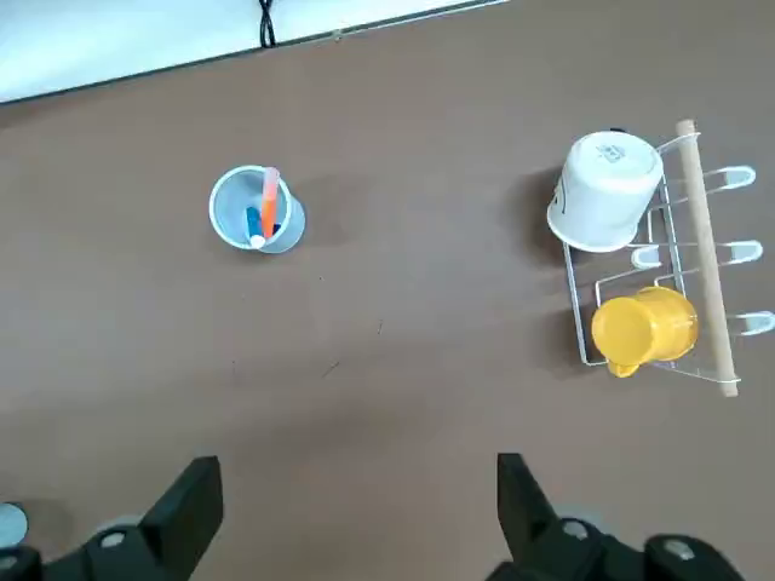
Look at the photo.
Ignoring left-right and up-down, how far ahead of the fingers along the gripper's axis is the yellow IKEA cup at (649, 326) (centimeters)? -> 26.6
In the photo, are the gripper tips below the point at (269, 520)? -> no
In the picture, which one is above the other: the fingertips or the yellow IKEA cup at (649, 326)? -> the yellow IKEA cup at (649, 326)
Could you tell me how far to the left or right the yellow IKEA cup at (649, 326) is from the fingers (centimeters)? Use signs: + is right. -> 24.2
